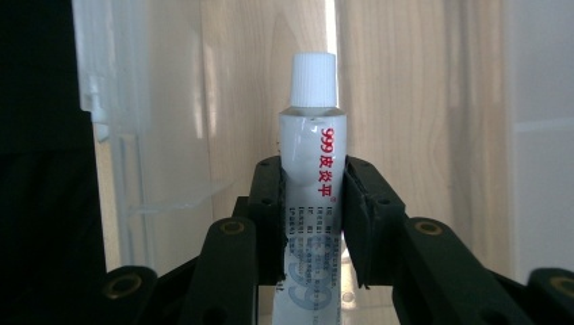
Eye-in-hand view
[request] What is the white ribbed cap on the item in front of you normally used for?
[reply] Sealing the tube
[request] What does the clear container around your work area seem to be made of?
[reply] Translucent plastic
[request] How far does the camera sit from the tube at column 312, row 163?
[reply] Approximately 0.09 m.
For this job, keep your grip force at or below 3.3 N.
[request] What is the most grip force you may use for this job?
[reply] 3.3 N
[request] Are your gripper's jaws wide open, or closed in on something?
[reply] Closed in on something
